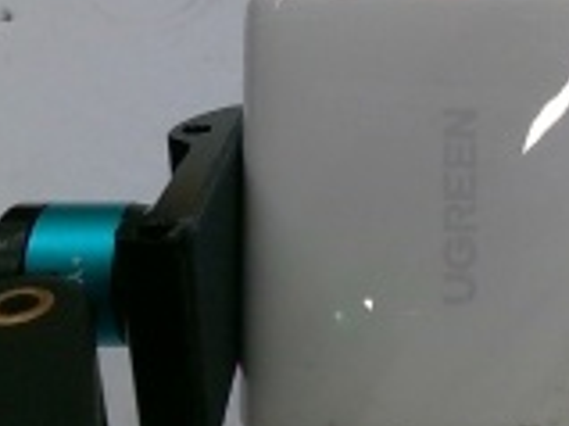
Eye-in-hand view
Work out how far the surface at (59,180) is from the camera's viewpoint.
26.6 centimeters
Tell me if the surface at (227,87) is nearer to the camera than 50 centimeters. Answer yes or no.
Yes
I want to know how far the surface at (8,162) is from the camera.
27.1 centimeters
